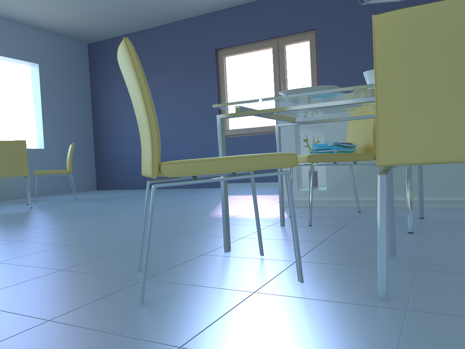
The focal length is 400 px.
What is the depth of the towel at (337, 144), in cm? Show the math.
Edges: (312, 145), (356, 145)
Actual size ≈ 25.5 cm
Apparent size = 356 - 312 = 44 px
Depth = focal length × actual size / apparent size = 400 × 25.5 / 44 = 231.8 cm
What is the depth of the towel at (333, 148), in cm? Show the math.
Edges: (311, 148), (355, 147)
Actual size ≈ 25.5 cm
Apparent size = √((355 - 311)² + (148 - 147)²) = 44 px
Depth = focal length × actual size / apparent size = 400 × 25.5 / 44 = 231.8 cm
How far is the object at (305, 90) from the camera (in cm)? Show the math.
Edges: (278, 93), (336, 85)
Actual size ≈ 22.3 cm
Apparent size = √((336 - 278)² + (93 - 85)²) = 59 px
Depth = focal length × actual size / apparent size = 400 × 22.3 / 59 = 151.2 cm
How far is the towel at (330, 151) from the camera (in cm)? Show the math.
Edges: (311, 152), (356, 150)
Actual size ≈ 26.1 cm
Apparent size = √((356 - 311)² + (152 - 150)²) = 45 px
Depth = focal length × actual size / apparent size = 400 × 26.1 / 45 = 232.0 cm
